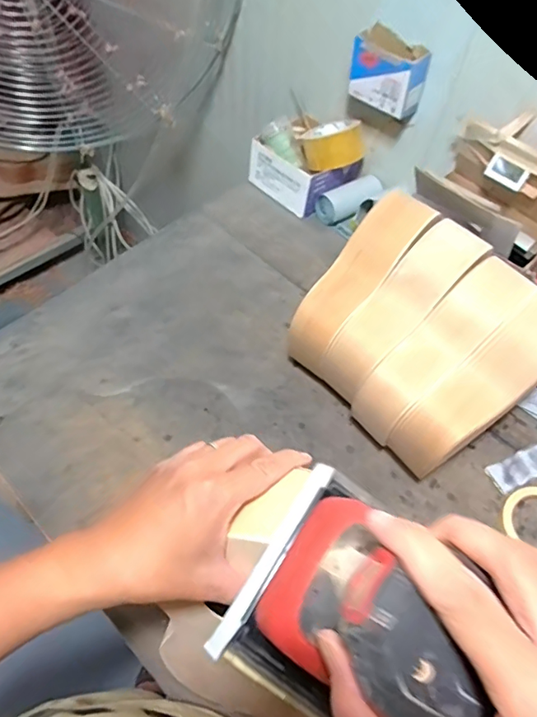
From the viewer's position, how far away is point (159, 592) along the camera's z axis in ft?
1.037

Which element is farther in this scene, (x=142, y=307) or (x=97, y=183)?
(x=97, y=183)

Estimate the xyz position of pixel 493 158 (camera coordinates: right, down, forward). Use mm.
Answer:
(322, -286, 720)

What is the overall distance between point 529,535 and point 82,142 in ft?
3.757

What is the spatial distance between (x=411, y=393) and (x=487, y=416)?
88mm

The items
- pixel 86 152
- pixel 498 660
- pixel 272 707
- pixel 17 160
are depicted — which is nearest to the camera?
pixel 498 660

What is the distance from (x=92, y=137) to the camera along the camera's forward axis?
1136 millimetres

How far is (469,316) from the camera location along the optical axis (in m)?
0.603

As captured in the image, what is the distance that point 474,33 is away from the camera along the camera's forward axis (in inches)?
27.30

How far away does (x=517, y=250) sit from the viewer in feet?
2.311

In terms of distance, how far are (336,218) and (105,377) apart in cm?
49.0

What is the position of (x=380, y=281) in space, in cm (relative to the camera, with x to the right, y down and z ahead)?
(14.4, -9.9, 64.7)

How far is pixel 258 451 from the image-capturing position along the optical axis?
1.206 feet

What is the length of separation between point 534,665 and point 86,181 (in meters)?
1.372

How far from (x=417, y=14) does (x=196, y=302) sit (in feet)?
1.774

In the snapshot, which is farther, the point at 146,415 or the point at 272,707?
the point at 146,415

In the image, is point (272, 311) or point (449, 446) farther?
point (272, 311)

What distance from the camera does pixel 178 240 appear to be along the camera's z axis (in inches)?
35.11

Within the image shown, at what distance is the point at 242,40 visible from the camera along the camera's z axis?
100.4cm

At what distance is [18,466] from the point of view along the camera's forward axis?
654 mm

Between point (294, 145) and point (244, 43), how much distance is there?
0.913 feet

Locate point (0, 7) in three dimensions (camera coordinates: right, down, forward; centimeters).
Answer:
(-43.6, -57.1, 81.8)

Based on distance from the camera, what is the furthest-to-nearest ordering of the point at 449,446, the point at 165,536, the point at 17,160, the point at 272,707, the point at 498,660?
the point at 17,160 → the point at 449,446 → the point at 272,707 → the point at 165,536 → the point at 498,660
